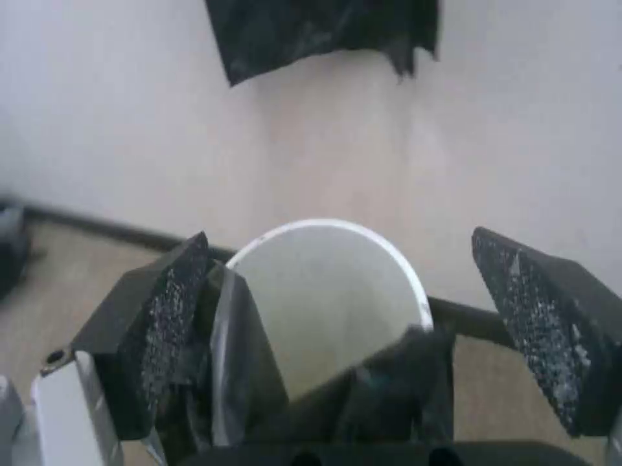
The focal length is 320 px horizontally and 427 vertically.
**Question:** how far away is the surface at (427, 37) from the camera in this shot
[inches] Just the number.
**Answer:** 12.9

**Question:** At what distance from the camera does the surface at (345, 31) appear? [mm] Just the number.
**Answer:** 368

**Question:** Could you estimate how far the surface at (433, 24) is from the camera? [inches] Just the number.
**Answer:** 12.5

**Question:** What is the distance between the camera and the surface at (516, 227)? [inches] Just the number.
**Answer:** 18.5

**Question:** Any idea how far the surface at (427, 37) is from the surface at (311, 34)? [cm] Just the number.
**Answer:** 13.5

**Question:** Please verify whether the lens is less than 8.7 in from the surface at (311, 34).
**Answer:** no

